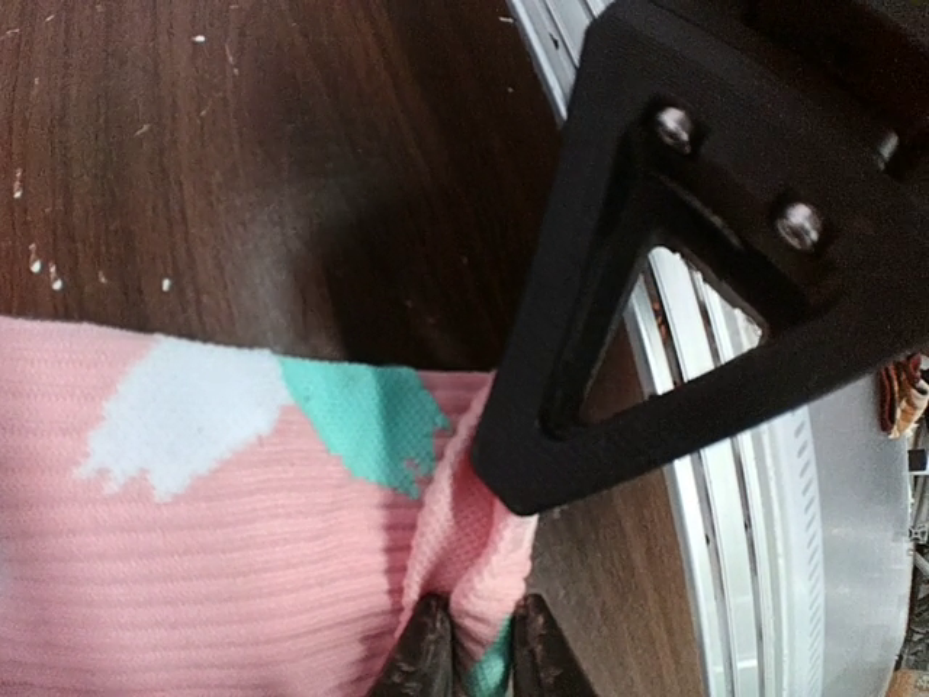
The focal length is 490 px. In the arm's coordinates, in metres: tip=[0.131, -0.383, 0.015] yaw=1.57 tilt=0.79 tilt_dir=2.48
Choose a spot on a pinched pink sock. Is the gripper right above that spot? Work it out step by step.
Pinched pink sock: pixel (230, 522)
Spot straight below the gripper: (482, 616)
Offset right in the picture ≈ -0.049 m
Offset up in the picture ≈ 0.022 m
Picture right, in the arm's axes = (cos(yaw), sin(yaw)) = (cos(1.57), sin(1.57)) = (0.001, 1.000)
Picture up, in the arm's axes = (-sin(yaw), cos(yaw)) = (-1.000, 0.001)
Move = offset right × picture right + offset up × picture up = -0.049 × (0.001, 1.000) + 0.022 × (-1.000, 0.001) = (-0.022, -0.049) m
New position = tip + move = (0.131, -0.383) + (-0.022, -0.049) = (0.109, -0.432) m
Distance to move = √((-0.022)² + (-0.049)²) = 0.054 m
Lined up (within 0.02 m)? 0.054 ≥ 0.02, so no
